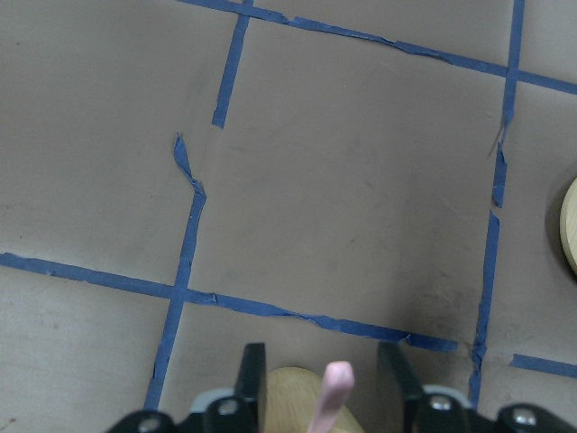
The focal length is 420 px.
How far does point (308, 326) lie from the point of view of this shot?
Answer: 32.0 centimeters
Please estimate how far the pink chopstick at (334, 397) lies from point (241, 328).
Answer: 20.1 centimeters
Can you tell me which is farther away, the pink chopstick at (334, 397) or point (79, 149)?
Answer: Point (79, 149)
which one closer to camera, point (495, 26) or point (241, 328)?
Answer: Point (241, 328)
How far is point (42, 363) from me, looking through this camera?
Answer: 30.1 centimeters
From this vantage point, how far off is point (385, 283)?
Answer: 32.9 centimeters
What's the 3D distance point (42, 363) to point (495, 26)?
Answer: 45.8 centimeters
